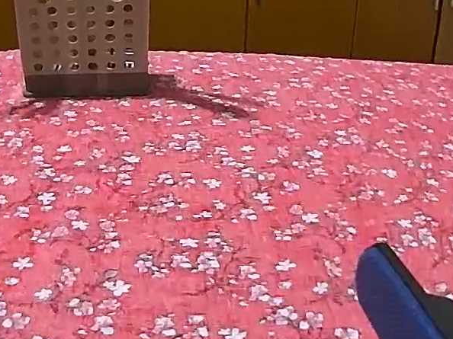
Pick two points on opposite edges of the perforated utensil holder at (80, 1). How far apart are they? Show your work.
True size ~ 12.8 cm
Edges: (16, 22), (149, 19)
Size in pixels = sqrt((149 - 16)**2 + (22 - 19)**2) = 133 px
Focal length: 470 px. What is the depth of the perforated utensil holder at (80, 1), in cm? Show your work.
Depth = focal length * true size / size in pixels = 470 * 12.8 / 133 = 45.2 cm
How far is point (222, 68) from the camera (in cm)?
54.1
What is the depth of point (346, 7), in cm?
158.4
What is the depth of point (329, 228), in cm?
28.0
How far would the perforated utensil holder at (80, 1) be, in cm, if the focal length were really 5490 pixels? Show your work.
Depth = focal length * true size / size in pixels = 5490 * 12.8 / 133 = 528.4 cm
